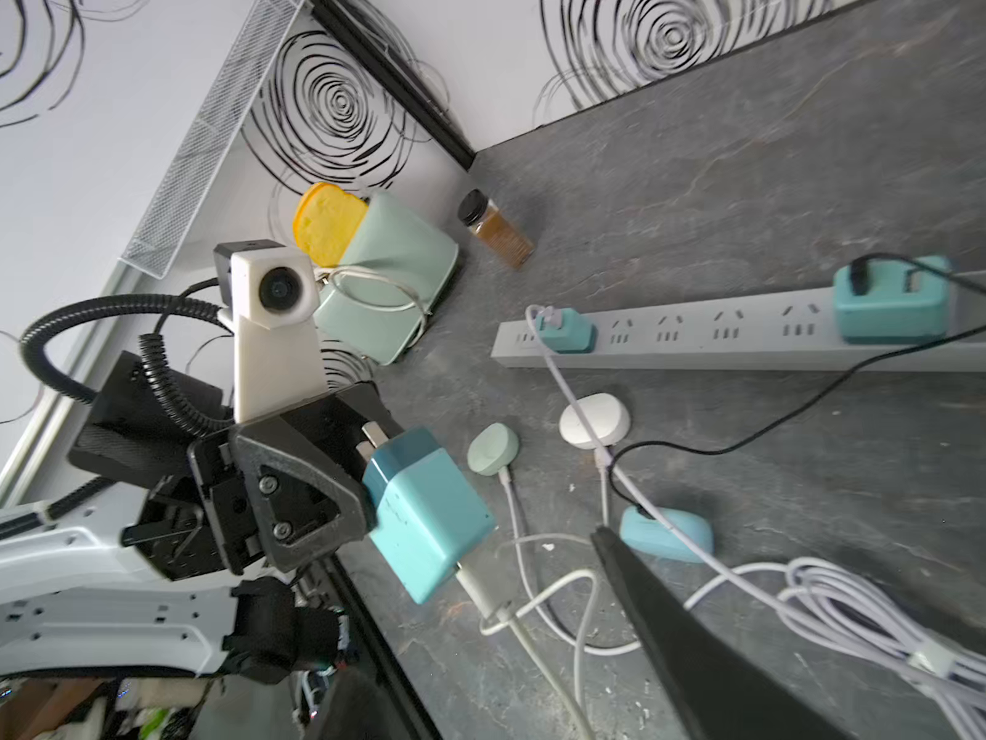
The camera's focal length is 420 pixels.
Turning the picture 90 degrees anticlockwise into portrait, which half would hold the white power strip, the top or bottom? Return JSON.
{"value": "top"}
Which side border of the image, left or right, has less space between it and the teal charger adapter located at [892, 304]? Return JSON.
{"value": "right"}
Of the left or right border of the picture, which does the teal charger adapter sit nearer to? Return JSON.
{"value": "right"}
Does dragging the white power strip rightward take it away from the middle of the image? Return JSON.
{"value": "yes"}
